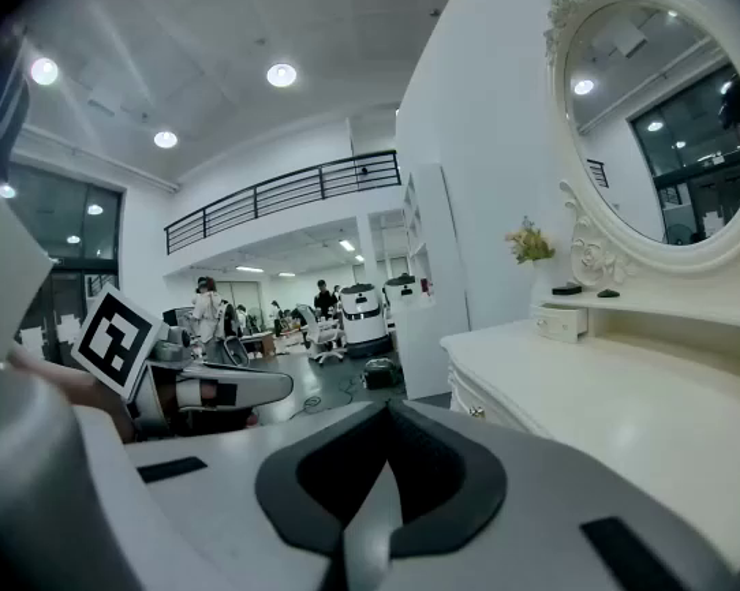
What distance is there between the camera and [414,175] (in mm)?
1503

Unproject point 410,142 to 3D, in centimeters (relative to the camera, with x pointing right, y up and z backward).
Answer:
(47.2, 193.4, -223.1)

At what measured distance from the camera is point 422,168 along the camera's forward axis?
1490 millimetres

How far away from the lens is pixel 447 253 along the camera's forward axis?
1.49 metres

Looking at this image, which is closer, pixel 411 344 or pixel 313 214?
pixel 411 344

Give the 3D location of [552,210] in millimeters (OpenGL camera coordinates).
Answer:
(581, 280, -496)

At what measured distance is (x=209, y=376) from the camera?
0.467ft

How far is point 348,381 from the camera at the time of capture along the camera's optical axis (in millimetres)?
2161

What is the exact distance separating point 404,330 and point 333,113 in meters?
4.74

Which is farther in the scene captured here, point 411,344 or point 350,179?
point 350,179

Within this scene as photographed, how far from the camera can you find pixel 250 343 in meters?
3.84

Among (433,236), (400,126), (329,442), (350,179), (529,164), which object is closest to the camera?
(329,442)

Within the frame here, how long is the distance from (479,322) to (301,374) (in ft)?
7.64

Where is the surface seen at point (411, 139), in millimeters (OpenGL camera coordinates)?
(473, 1907, -2147)

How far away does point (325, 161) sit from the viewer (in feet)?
12.39

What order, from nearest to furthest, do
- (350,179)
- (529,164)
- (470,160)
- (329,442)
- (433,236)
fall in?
(329,442)
(529,164)
(470,160)
(433,236)
(350,179)

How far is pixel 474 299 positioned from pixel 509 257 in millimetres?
562

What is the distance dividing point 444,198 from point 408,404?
1699mm

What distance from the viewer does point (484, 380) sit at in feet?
1.05

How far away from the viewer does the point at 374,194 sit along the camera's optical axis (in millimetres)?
3567

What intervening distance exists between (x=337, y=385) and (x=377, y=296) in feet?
4.57

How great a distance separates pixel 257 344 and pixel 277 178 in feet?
11.24

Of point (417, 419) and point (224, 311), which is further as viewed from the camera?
point (224, 311)
